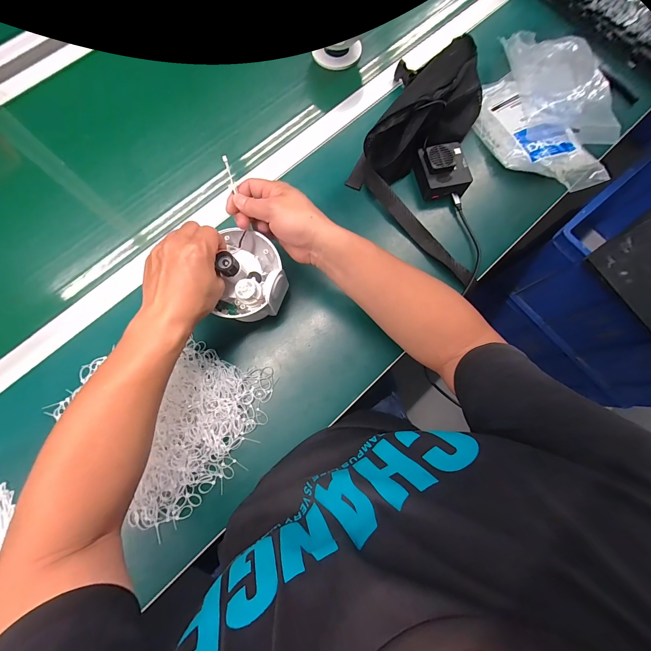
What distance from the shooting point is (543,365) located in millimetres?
990

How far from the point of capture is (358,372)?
435mm

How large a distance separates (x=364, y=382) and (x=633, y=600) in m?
0.309

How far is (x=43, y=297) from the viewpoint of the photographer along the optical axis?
815 mm

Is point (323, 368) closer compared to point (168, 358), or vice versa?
point (168, 358)

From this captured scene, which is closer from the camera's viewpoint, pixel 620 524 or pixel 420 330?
pixel 620 524

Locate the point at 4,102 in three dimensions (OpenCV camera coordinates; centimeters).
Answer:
(-57.9, -40.3, 53.8)

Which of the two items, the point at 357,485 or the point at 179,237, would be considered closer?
the point at 357,485

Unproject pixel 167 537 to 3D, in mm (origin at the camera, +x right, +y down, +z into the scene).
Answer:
(-201, 270, 381)

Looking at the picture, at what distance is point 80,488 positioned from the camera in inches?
9.70

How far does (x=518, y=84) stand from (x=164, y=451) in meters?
0.795

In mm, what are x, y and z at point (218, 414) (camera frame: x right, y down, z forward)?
(-142, 118, 396)

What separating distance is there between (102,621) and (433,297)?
1.298 feet

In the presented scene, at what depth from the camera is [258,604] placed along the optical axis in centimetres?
20.3

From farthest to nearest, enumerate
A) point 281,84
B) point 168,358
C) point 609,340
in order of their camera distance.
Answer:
point 609,340 > point 281,84 > point 168,358

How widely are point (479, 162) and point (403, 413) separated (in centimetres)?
46.6

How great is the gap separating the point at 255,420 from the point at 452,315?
288mm

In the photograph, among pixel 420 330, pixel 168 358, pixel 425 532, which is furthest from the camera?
pixel 420 330

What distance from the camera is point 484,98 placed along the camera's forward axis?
1.696 feet

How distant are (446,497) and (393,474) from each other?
0.051m

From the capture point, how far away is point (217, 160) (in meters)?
0.507

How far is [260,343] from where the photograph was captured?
44.1 cm

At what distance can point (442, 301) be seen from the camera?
0.345 m
